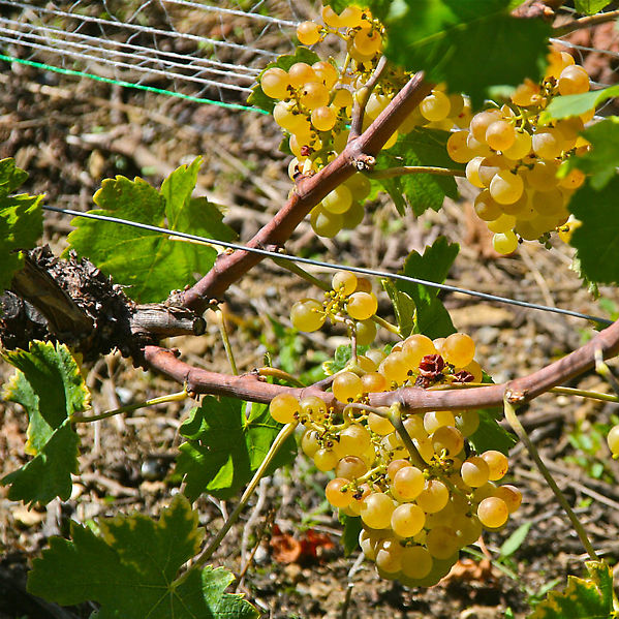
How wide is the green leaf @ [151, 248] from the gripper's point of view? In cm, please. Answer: My estimate is 8.8 cm.
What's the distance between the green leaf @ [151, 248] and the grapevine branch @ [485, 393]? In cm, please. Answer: Somewhere around 24.9 cm.
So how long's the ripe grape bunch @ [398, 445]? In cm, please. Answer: 16.0 cm.
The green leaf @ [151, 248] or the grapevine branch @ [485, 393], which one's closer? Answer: Going with the grapevine branch.
